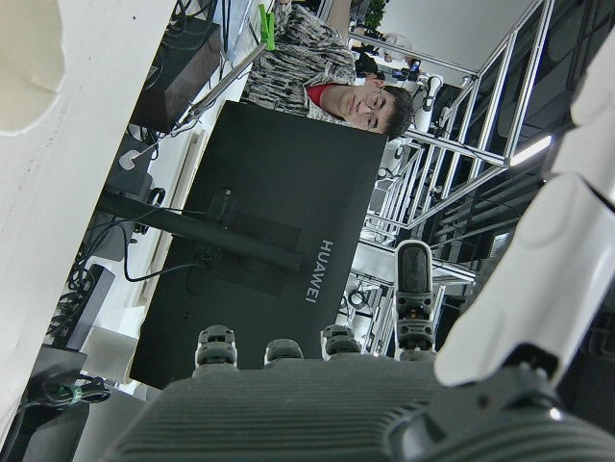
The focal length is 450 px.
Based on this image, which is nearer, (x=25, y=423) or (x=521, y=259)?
(x=521, y=259)

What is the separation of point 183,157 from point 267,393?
3.098 feet

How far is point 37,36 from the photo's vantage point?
231 millimetres

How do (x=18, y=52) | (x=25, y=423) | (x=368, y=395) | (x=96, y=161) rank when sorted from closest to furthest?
1. (x=368, y=395)
2. (x=18, y=52)
3. (x=96, y=161)
4. (x=25, y=423)

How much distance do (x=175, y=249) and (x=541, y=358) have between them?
2.486ft

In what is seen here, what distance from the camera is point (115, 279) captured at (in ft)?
2.792

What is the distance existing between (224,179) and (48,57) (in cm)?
55.8

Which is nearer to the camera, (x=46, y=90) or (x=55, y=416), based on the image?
(x=46, y=90)

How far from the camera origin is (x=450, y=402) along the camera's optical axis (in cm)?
8.7

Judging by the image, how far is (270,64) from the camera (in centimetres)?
154.4

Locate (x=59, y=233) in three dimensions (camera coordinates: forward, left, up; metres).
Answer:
(0.491, 0.275, 0.001)

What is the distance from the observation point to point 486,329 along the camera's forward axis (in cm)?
8.5

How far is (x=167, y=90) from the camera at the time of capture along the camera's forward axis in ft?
2.138

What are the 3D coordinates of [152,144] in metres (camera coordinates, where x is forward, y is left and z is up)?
(0.703, 0.247, 0.141)

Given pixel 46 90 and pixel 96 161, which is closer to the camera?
pixel 46 90

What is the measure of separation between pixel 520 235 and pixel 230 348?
128 millimetres

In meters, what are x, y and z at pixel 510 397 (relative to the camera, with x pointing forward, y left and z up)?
(0.077, -0.035, -0.028)

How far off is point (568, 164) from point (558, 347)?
0.112 ft

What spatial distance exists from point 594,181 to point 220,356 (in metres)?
0.141

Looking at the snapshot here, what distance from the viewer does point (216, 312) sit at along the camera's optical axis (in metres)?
0.747

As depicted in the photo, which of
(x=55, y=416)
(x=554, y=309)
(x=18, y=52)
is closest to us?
(x=554, y=309)

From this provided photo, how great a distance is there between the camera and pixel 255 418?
9.3cm

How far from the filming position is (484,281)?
0.093m
